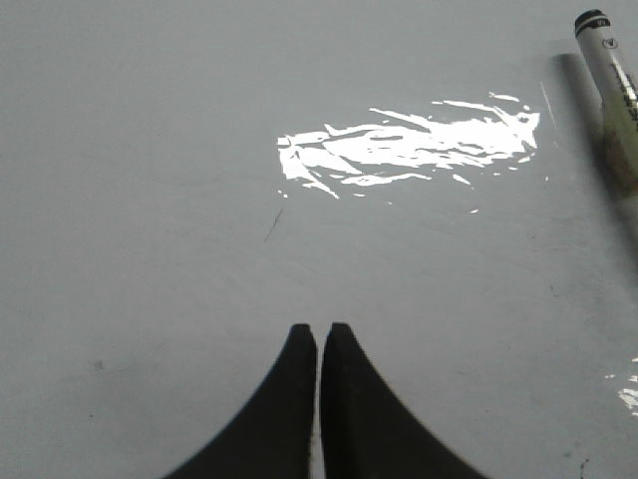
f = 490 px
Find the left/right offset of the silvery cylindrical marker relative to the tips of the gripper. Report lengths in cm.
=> Laterally, the silvery cylindrical marker lies away from the gripper tips by 13.1 centimeters right.
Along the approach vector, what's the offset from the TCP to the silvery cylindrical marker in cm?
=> The remaining forward travel before the fingers are even with the silvery cylindrical marker is 12.5 centimeters.
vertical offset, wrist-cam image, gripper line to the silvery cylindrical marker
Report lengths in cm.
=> The up/down move of the end effector in its own frame that lines it up with the silvery cylindrical marker is 5.3 centimeters up.
